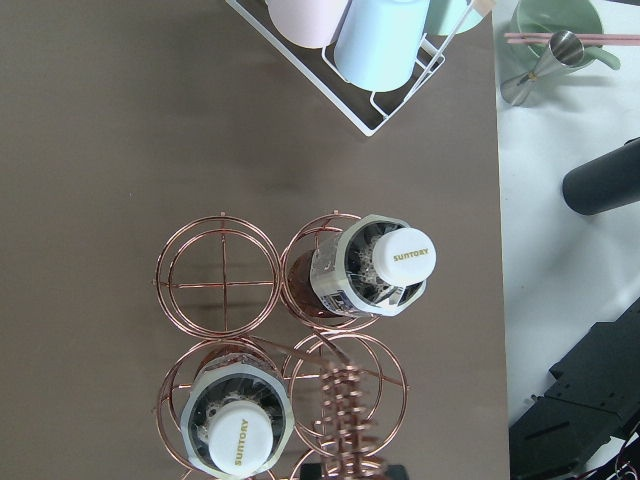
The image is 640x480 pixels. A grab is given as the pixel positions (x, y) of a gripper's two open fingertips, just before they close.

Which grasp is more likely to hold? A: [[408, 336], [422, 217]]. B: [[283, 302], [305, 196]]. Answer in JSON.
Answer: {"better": "A", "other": "misses"}

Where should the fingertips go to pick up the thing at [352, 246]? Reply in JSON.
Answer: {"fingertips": [[380, 317], [394, 207]]}

